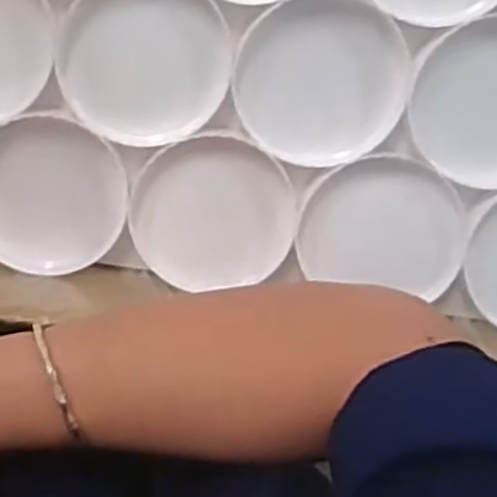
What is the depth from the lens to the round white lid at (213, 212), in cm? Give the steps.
Edge pixels: (128, 212), (298, 212)
Actual size across the view ≈ 8.0 cm
Apparent size = 298 - 128 = 170 px
Focal length ≈ 840 px
Distance = focal length * actual size / apparent size = 840 * 8.0 / 170 = 39.5 cm
